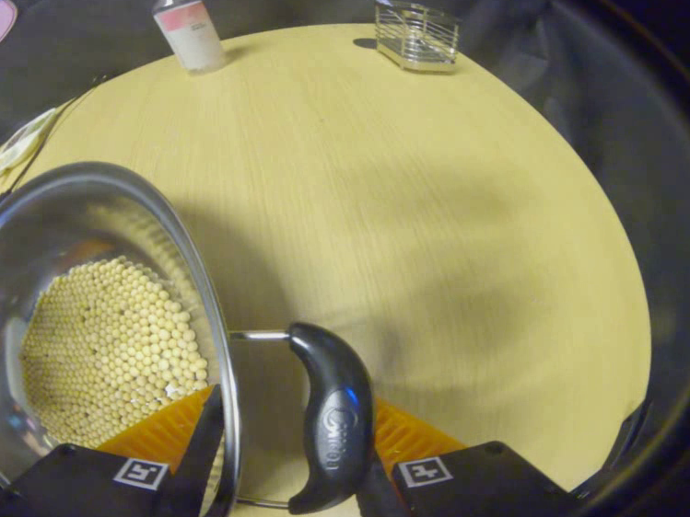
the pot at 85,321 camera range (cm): 14.8
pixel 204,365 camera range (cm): 14.0
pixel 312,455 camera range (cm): 8.5
